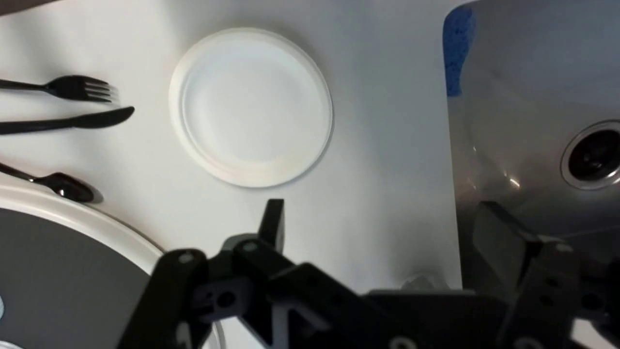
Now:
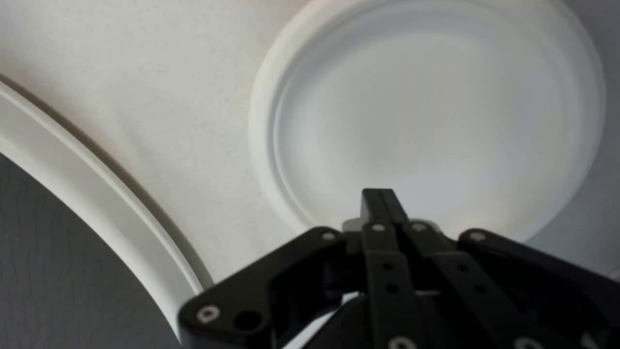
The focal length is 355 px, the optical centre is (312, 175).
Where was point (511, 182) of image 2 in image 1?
[350, 248]
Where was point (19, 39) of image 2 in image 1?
[128, 203]
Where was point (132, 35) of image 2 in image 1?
[183, 200]
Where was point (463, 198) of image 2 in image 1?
[332, 256]
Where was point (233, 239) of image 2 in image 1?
hidden
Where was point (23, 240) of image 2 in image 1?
[117, 297]
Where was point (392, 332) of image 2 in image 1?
on the gripper
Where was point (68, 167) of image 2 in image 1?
[152, 259]
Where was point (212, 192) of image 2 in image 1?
hidden
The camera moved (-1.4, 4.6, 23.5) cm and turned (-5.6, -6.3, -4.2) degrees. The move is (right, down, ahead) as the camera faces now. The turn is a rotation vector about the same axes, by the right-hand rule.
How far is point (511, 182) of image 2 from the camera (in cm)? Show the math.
Match in image 1: (350, 248)
Lens distortion: small
With the camera's turn undone = (350, 248) rotated by (5.6, 6.3, 4.2) degrees = (385, 217)
Parallax in x = 385 - 511 = -126 px
Pixels from centre = 385 - 312 = 73 px
Depth = (focal length * move right - pixels from centre * move ahead) / parallax = (355 * (-1.4) - 73 * 23.5) / (-126) = (-497 - 1715.5) / (-126) = -2212.5 / (-126) = 17.6 cm
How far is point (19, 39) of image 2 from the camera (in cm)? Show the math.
Match in image 1: (128, 203)
Lens distortion: small
With the camera's turn undone = (128, 203) rotated by (5.6, 6.3, 4.2) degrees = (175, 156)
Parallax in x = 175 - 19 = 156 px
Pixels from centre = 175 - 312 = -137 px
Depth = (focal length * move right - pixels from centre * move ahead) / parallax = (355 * (-1.4) - (-137) * 23.5) / 156 = (-497 - (-3219.5)) / 156 = 2722.5 / 156 = 17.5 cm
